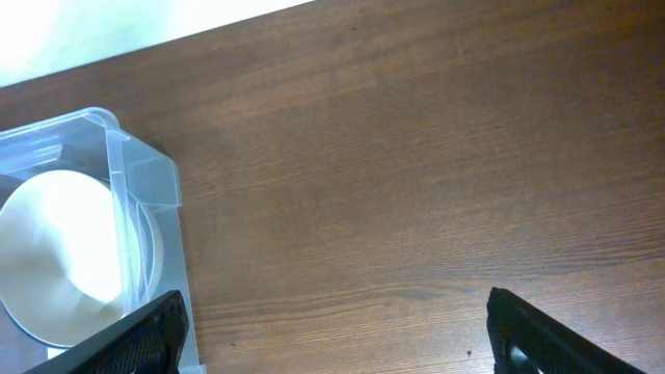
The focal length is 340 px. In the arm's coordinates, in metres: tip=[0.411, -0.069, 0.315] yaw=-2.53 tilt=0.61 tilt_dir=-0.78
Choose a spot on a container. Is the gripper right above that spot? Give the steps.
Container: pixel (77, 141)
Going straight down, the gripper lands at: (363, 259)
Offset right in the image ≈ -0.320 m
Offset up in the image ≈ 0.132 m
Image right, in the arm's axes = (cos(yaw), sin(yaw)) = (cos(-2.53), sin(-2.53)) = (-0.819, -0.574)
Image up, in the arm's axes = (-sin(yaw), cos(yaw)) = (0.574, -0.819)
Move = offset right × image right + offset up × image up = -0.320 × (-0.819, -0.574) + 0.132 × (0.574, -0.819) = (0.338, 0.076) m
New position = tip + move = (0.411, -0.069) + (0.338, 0.076) = (0.749, 0.007) m
Length of the move = √(0.338² + 0.076²) = 0.346 m
Lined up (within 0.02 m)? 0.346 ≥ 0.02, so no
